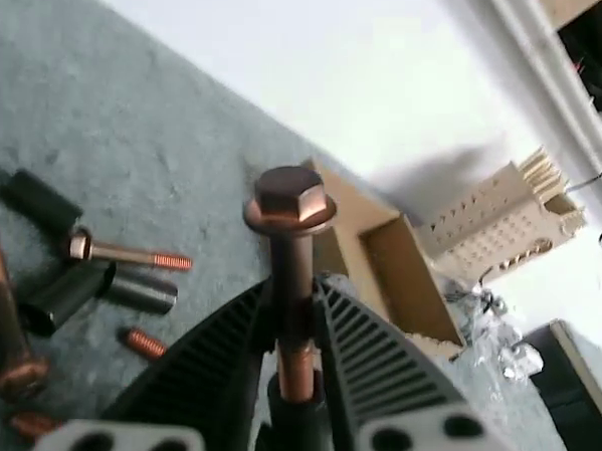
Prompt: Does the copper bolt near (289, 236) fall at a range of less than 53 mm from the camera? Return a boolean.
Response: false

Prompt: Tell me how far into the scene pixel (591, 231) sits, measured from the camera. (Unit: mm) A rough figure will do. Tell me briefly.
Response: Its depth is about 937 mm.

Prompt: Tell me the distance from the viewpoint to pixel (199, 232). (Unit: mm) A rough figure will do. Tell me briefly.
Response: It's roughly 298 mm from the lens.

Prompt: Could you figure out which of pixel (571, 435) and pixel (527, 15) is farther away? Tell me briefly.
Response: Probably pixel (571, 435).

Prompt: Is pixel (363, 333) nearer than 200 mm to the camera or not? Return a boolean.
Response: true

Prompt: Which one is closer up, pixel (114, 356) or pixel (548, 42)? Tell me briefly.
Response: Going with pixel (114, 356).

